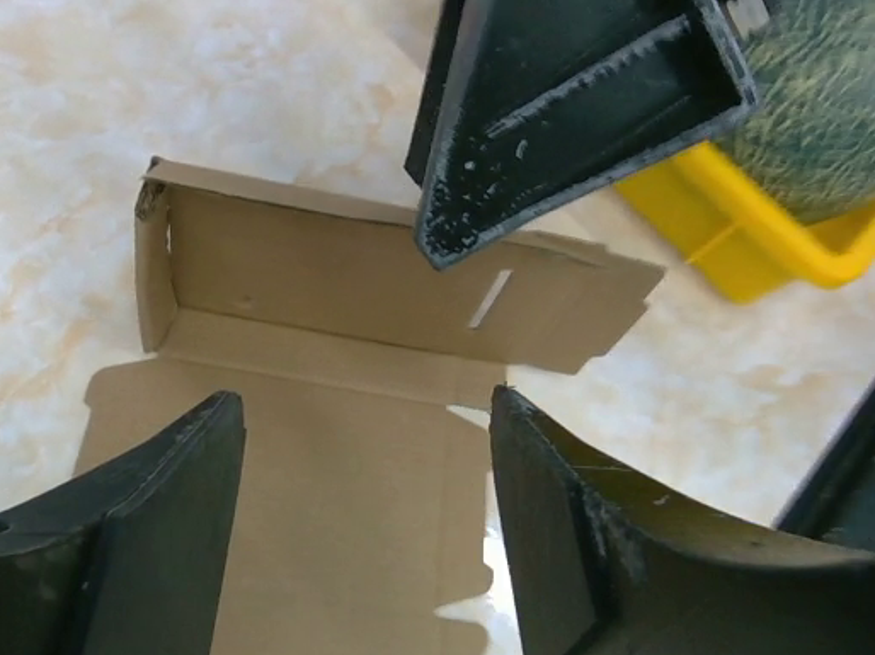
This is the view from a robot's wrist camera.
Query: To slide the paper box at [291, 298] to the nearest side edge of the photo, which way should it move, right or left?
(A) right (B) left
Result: (B) left
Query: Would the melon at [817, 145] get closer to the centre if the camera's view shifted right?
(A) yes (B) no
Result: (A) yes
